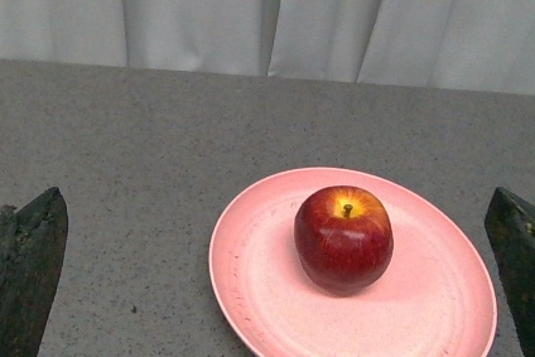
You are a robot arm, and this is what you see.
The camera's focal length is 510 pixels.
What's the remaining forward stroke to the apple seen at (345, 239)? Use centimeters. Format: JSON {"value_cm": 20}
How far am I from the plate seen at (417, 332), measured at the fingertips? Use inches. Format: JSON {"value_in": 14}
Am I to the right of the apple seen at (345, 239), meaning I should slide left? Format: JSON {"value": false}
